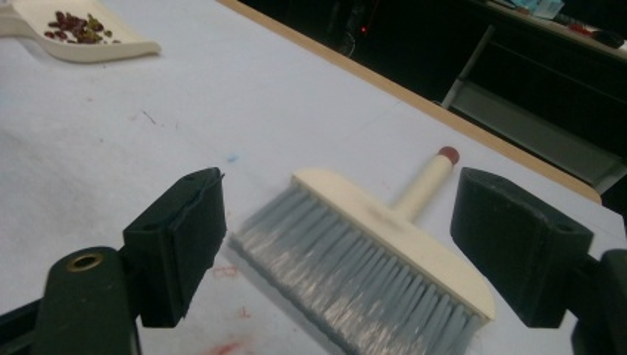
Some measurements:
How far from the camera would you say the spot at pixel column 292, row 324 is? Roughly 18.1 centimetres.
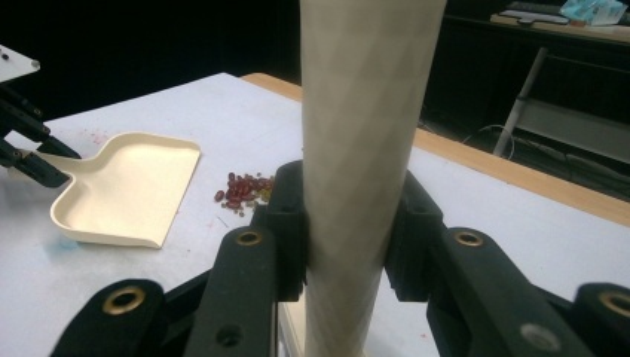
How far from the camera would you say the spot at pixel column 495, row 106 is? Roughly 159.7 centimetres.
